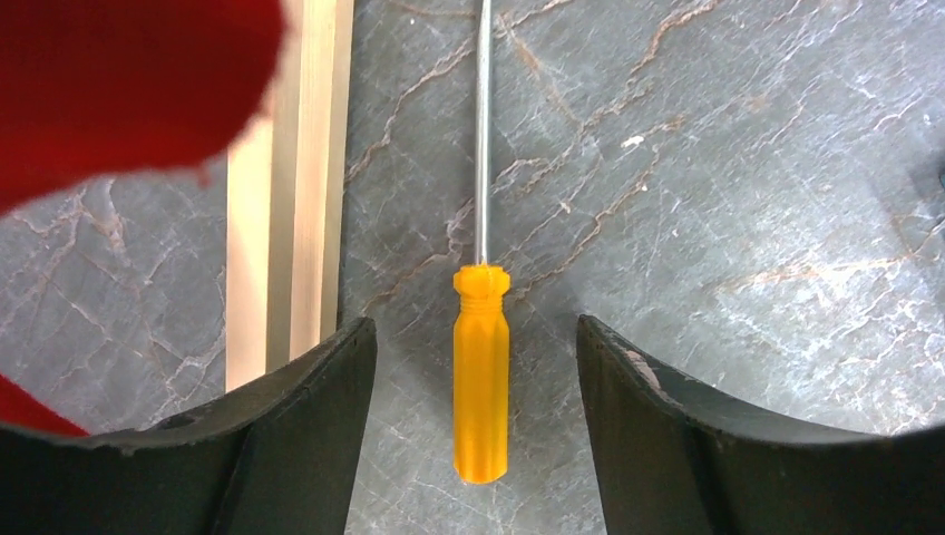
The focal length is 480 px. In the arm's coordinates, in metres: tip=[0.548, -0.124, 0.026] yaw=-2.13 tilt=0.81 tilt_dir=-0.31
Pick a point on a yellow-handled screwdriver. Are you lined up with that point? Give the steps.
Yellow-handled screwdriver: at (480, 281)
Spot straight below the gripper: (473, 329)
Error right in the image ≈ 0.003 m
Error up in the image ≈ 0.016 m
Image right, in the arm's axes = (cos(yaw), sin(yaw)) = (cos(-2.13), sin(-2.13)) = (-0.531, -0.848)
Image up, in the arm's axes = (-sin(yaw), cos(yaw)) = (0.848, -0.531)
Move = error right · image right + error up · image up = 0.003 · (-0.531, -0.848) + 0.016 · (0.848, -0.531) = (0.012, -0.011) m
New position = tip + move = (0.548, -0.124) + (0.012, -0.011) = (0.560, -0.135) m
Distance to move = √(0.012² + (-0.011)²) = 0.016 m
Lined up (within 0.02 m)? 0.016 < 0.02, so yes
